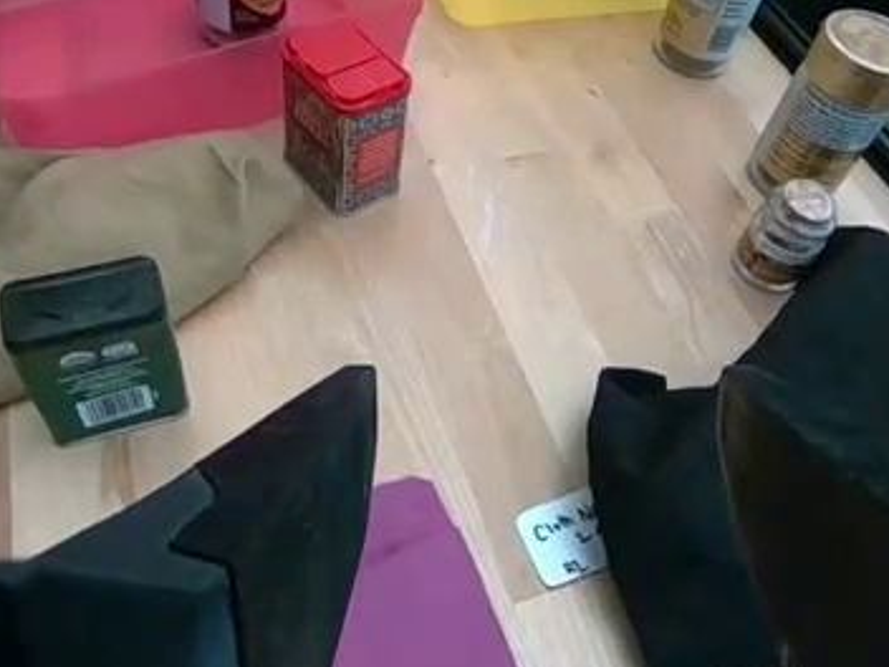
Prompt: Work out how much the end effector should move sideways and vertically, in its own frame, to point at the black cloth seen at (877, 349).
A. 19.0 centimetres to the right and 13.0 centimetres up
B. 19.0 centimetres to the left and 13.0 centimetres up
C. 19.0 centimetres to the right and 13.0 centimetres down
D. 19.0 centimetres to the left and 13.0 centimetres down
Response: C. 19.0 centimetres to the right and 13.0 centimetres down

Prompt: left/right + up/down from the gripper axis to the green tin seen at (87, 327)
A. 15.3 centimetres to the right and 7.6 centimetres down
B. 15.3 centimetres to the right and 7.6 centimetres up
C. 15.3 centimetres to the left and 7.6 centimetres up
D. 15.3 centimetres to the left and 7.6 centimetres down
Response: D. 15.3 centimetres to the left and 7.6 centimetres down

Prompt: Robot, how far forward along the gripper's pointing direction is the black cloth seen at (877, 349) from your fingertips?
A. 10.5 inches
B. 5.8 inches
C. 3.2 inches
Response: A. 10.5 inches

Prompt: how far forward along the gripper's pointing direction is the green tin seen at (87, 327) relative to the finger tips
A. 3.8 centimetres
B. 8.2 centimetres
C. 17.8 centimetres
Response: C. 17.8 centimetres

